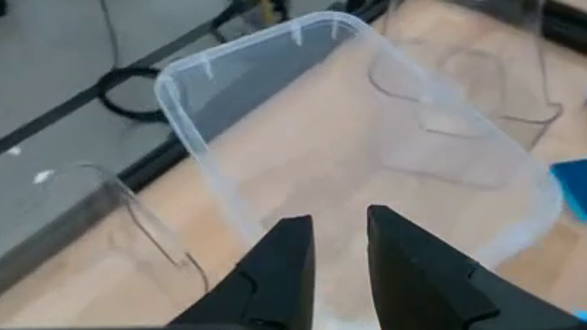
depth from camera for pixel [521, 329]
0.057m

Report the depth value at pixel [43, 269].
0.415m

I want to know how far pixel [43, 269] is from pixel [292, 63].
0.283m

